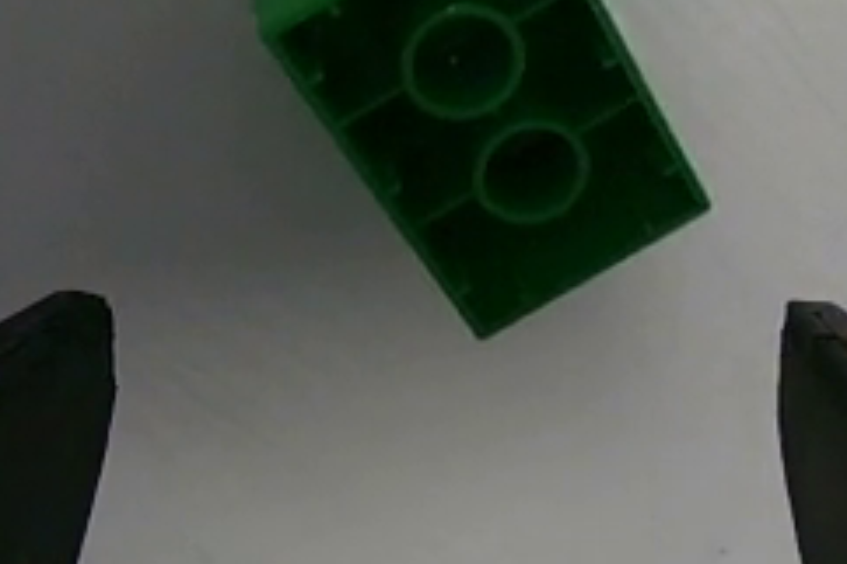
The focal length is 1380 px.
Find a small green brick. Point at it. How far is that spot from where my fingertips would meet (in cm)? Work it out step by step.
Where the fingertips would meet: pixel (438, 329), depth ≈ 14.9 cm
Small green brick: pixel (432, 19), depth ≈ 14.4 cm
Ahead = object depth - fingertip depth = 14.4 - 14.9 = -0.5 cm
Right of the fingertips ≈ -0.1 cm
Down from the fingertips ≈ -3.3 cm
Straight-line distance = √(ahead² + right² + down²) = √((-0.5)² + (-0.1)² + (-3.3)²) = 3.3 cm
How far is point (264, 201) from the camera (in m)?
0.173
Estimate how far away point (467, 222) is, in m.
0.161
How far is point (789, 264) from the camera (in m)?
0.195
